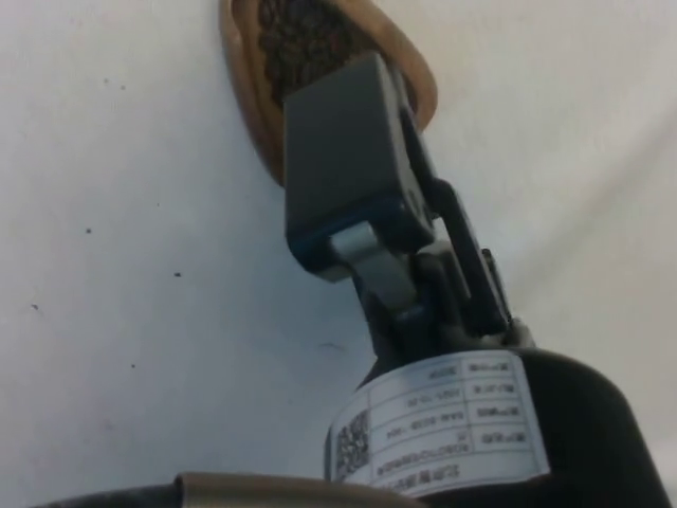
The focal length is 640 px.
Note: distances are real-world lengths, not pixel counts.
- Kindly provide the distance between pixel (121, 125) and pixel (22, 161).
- 4.3 cm
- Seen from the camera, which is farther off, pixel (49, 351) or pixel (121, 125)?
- Pixel (49, 351)
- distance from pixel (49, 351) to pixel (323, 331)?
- 13.8 cm
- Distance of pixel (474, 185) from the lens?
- 31.0 cm
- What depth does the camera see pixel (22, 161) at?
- 26.6 cm
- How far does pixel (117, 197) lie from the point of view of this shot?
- 28.2 cm
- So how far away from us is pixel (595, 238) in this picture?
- 34.1 cm
